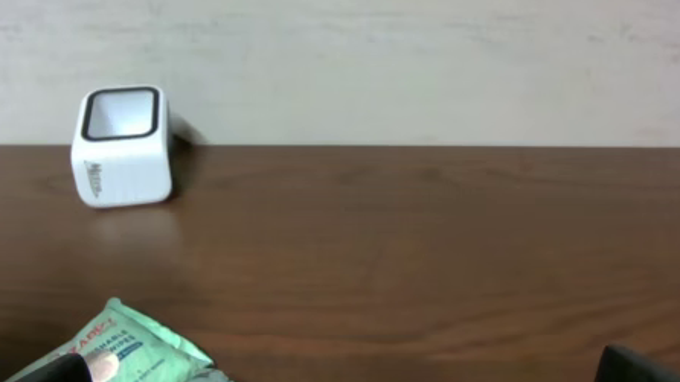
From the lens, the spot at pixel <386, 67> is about 56.7 centimeters away.
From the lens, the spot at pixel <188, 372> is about 28.3 centimeters away.
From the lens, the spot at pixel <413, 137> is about 60.9 centimeters away.
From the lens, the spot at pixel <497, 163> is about 57.4 centimeters away.
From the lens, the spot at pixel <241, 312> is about 35.1 centimeters away.
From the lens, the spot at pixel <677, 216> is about 47.5 centimeters away.
